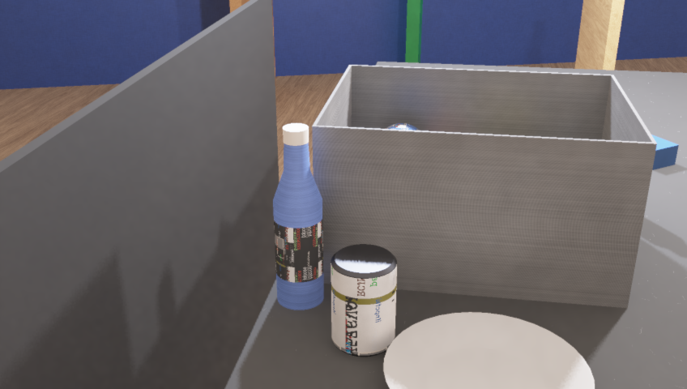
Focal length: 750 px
the can at (363, 299) vs point (557, 102) farther: Point (557, 102).
the bottle at (298, 226) z-depth: 895 mm.
depth order point (457, 232) vs point (189, 253) - farther: Point (189, 253).
point (296, 130) range from camera: 868 mm.
point (466, 125) distance from viewpoint: 1189 mm.
